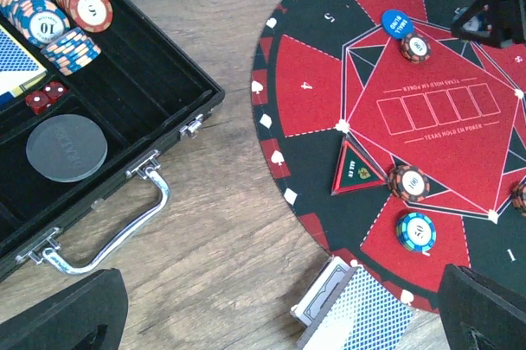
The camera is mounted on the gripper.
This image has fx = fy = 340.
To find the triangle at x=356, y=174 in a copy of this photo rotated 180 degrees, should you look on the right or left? Left.
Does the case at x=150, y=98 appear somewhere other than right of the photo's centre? Yes.
